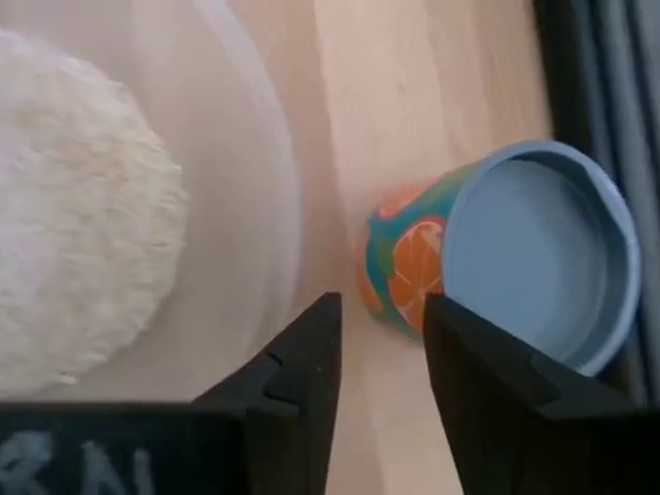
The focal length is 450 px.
(1) Tell me whether the black frame bar at [594, 83] is above or below the gripper axis in the wrist view, and how far. (in m)
Solution: 0.056 m up.
(2) The black frame bar at [594, 83]: how far in front of the fingers, along the direction the hand points? (in m)
Solution: 0.096 m.
(3) hmm, the black frame bar at [594, 83]... left of my hand or right?
Solution: Right.
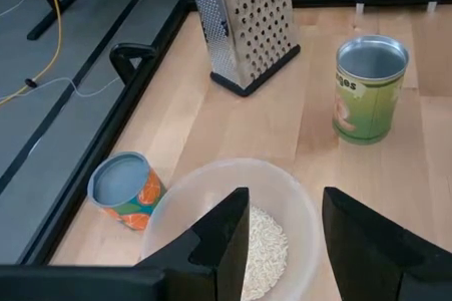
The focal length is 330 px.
(4) Tell me whether the metal grater is above or below the gripper axis in the wrist view, and how far. (in m)
Solution: 0.062 m up.
(5) The metal grater: how far in front of the fingers, along the direction the hand points? (in m)
Solution: 0.315 m.
(6) hmm, the metal grater... left of my hand or right?
Solution: Left.
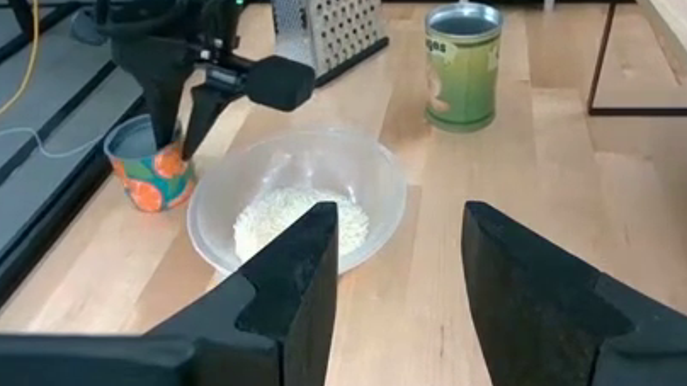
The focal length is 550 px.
(7) The orange-labelled can at [147, 165]: how far in front of the fingers, along the direction the hand points? (in m)
Solution: 0.303 m.
(8) hmm, the orange-labelled can at [147, 165]... left of my hand or right?
Solution: Left.
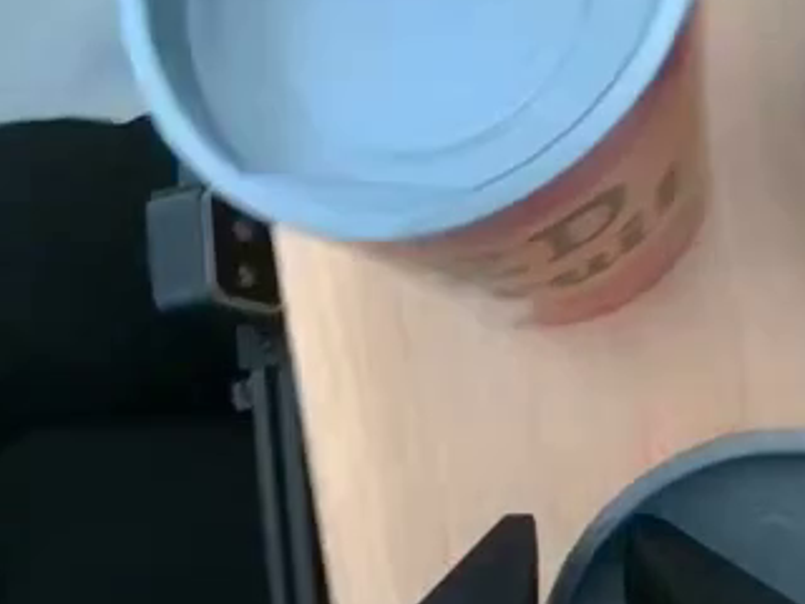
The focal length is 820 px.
(9) hmm, the orange-labelled can at [401, 74]... left of my hand or right?
Solution: Left.
